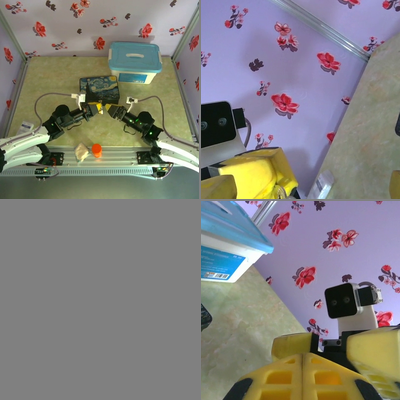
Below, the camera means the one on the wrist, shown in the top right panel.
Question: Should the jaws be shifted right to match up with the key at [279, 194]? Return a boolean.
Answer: False

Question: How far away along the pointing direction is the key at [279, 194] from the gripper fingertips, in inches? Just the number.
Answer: 1.1

